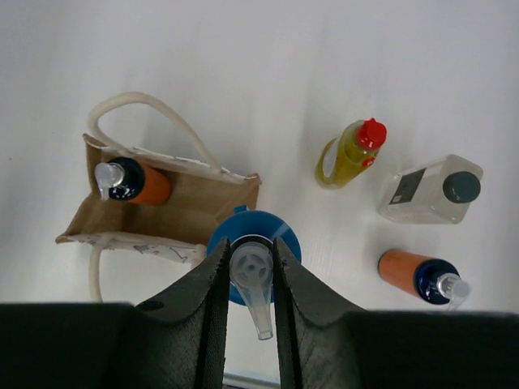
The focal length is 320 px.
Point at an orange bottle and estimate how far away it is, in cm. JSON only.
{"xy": [125, 180], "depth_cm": 38.2}
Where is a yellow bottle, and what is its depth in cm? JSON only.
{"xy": [350, 153], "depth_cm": 36.4}
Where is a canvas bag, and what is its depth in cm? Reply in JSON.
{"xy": [173, 231], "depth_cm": 51.8}
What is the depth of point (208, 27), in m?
0.550
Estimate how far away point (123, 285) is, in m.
0.515
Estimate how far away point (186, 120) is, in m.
0.536
